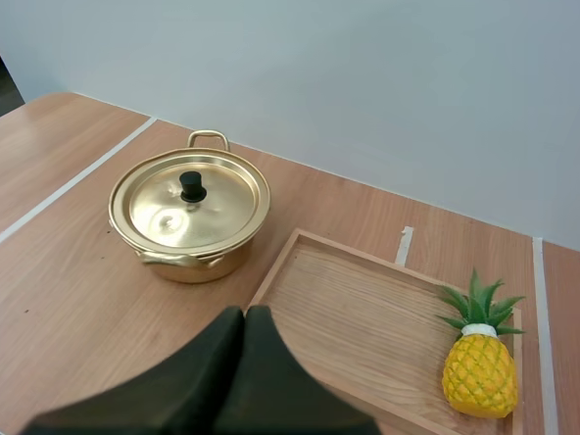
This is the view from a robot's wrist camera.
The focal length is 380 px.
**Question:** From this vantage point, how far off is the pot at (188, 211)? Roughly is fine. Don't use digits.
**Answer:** three hundred ninety-seven millimetres

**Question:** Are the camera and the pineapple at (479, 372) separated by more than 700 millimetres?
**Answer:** no

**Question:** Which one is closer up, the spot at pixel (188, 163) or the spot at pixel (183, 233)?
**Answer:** the spot at pixel (183, 233)

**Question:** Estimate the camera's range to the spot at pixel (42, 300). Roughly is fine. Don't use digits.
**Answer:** three hundred ninety-seven millimetres

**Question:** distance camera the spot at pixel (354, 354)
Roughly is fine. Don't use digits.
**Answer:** three hundred seventy millimetres

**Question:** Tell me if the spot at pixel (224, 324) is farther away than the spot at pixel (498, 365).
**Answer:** no

